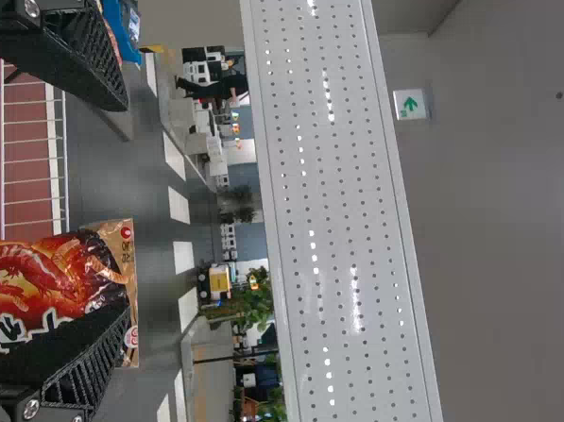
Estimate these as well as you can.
Give me the range from the camera to the perforated white panel at (340, 209). (Unit: centimeters)
about 48.8cm
Give me the range from the camera to the snack bag at (48, 275). (Unit: centimeters)
about 37.9cm
Give me the range from the camera to the spot at (435, 3). (Unit: centimeters)
about 220.7cm
Give me the range from the camera to the spot at (422, 149). (Unit: centimeters)
about 258.0cm
Give me the range from the camera to the spot at (434, 30). (Unit: centimeters)
about 246.1cm
